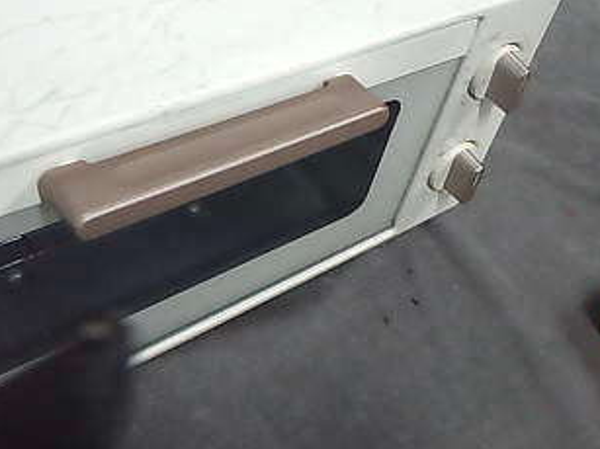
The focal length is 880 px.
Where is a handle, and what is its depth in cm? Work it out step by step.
Position in the image: (217, 159)
Endpoints: (54, 209), (383, 103)
Size in the image = √((383 − 54)² + (209 − 103)²) = 346 px
Actual size ≈ 13.4 cm
Distance = focal length × actual size / size in the image = 880 × 13.4 / 346 = 34.1 cm
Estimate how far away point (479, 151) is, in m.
0.53
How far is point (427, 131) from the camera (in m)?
0.47
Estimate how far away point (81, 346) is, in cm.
10.8
